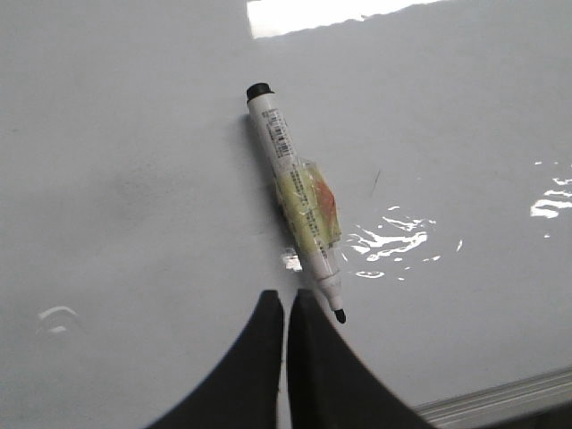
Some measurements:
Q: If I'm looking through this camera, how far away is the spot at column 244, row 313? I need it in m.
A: 0.244
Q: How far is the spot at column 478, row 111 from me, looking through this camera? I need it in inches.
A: 10.3
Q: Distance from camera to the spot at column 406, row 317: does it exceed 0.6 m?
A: No.
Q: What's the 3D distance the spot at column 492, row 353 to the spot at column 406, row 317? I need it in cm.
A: 5.3
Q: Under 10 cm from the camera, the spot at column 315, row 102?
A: No.
